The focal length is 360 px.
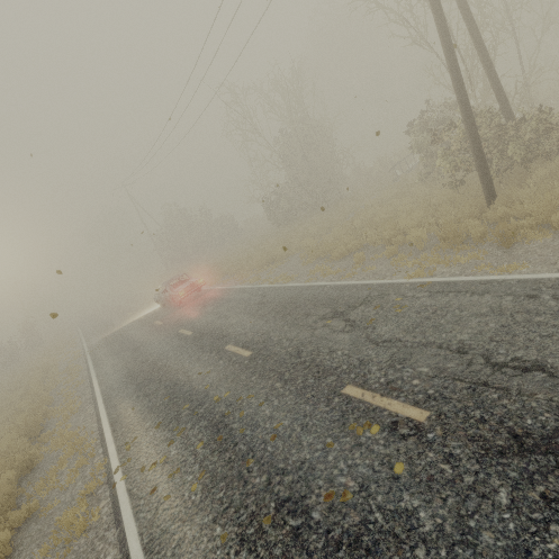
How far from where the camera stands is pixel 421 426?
14.4 feet

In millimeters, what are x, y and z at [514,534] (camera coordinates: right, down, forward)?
(1878, 2046, 2999)

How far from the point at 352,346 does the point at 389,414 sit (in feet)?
6.87

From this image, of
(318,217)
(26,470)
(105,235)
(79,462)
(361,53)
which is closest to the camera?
(79,462)

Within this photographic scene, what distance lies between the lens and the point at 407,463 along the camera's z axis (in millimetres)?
4032

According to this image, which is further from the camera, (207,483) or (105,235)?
(105,235)

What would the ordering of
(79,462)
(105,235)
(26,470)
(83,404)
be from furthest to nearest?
(105,235)
(83,404)
(26,470)
(79,462)

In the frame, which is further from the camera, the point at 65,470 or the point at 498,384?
the point at 65,470

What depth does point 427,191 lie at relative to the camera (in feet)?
54.2

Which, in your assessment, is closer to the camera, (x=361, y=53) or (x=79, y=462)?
(x=79, y=462)

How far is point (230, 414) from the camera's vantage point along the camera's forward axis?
6.74 m

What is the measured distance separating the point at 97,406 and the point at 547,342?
11.8 meters

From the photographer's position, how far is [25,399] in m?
16.2

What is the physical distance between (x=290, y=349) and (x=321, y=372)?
1565 mm

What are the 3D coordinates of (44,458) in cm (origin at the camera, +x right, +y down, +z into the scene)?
(-661, 501, 984)

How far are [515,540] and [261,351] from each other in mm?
6137

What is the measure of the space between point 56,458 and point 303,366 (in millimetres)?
7538

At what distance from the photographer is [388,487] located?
388 cm

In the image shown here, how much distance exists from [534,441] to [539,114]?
37.2 feet

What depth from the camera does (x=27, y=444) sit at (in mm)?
10751

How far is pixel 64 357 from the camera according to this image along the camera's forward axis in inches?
974

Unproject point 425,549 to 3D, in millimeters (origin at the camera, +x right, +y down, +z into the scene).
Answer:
(1256, 2332, 3197)
